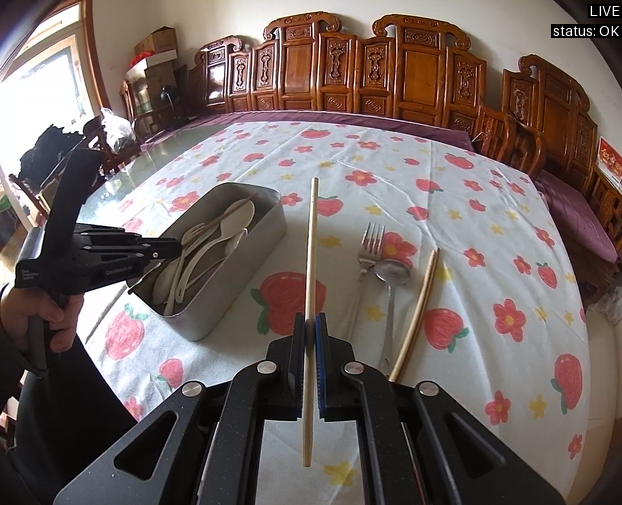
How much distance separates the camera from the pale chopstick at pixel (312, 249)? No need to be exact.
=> Around 15 centimetres.
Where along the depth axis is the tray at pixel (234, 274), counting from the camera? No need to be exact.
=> Around 24 centimetres.
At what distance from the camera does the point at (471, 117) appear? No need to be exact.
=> Around 83 centimetres.
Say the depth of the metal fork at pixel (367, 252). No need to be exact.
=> Around 29 centimetres.
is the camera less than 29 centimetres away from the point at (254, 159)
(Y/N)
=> N.
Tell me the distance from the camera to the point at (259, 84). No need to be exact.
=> Around 123 centimetres.
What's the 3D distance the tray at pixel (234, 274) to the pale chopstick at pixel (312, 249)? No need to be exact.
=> Around 12 centimetres.
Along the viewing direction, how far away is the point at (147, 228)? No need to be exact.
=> Around 37 centimetres.
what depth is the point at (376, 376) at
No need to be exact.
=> Around 7 centimetres.
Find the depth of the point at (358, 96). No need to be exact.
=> Around 105 centimetres.
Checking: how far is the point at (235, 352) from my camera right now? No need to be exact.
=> Around 22 centimetres.
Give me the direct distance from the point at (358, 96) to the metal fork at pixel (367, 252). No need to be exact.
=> Around 119 centimetres.
